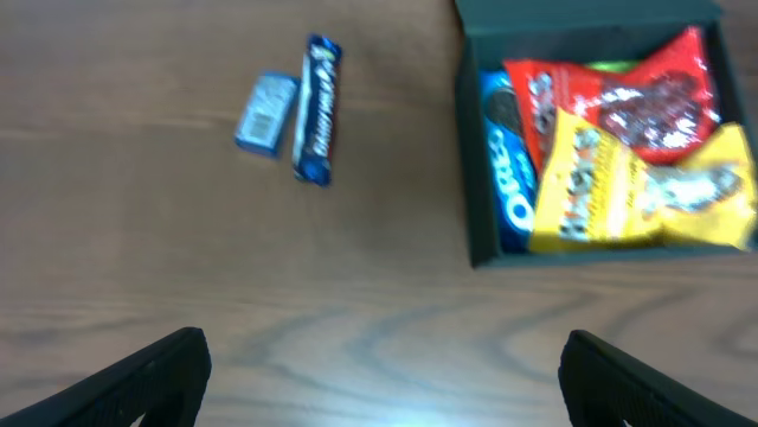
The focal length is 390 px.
The small blue packet located at (275,90) sits 32 centimeters from the gripper's fingertips.
The blue MILK packet located at (314,129) is positioned to the gripper's left.
The gripper's remaining advance to be level with the blue MILK packet located at (314,129) is 28 centimeters.
